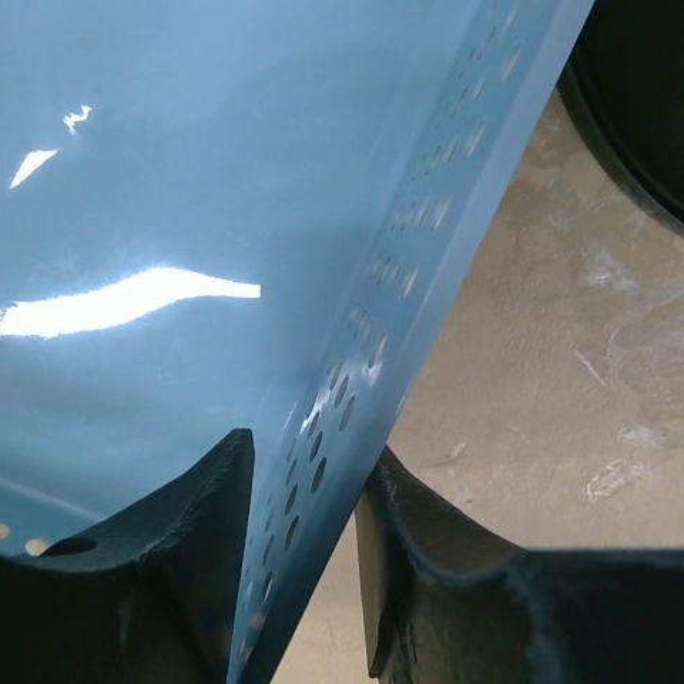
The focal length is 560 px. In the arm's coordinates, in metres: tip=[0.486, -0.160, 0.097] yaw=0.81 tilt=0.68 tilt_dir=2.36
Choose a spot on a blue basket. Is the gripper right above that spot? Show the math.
Blue basket: at (170, 224)
Spot straight below the gripper: (302, 440)
Error right in the picture ≈ -0.045 m
Error up in the picture ≈ 0.060 m
Picture right, in the arm's axes = (cos(yaw), sin(yaw)) = (cos(0.81), sin(0.81)) = (0.689, 0.724)
Picture up, in the arm's axes = (-sin(yaw), cos(yaw)) = (-0.724, 0.689)
Move = error right × picture right + error up × picture up = -0.045 × (0.689, 0.724) + 0.060 × (-0.724, 0.689) = (-0.074, 0.009) m
Goal = tip + move = (0.486, -0.160) + (-0.074, 0.009) = (0.412, -0.151) m
Length of the move = √((-0.074)² + 0.009²) = 0.075 m
Lined up (within 0.02 m)? 0.075 ≥ 0.02, so no
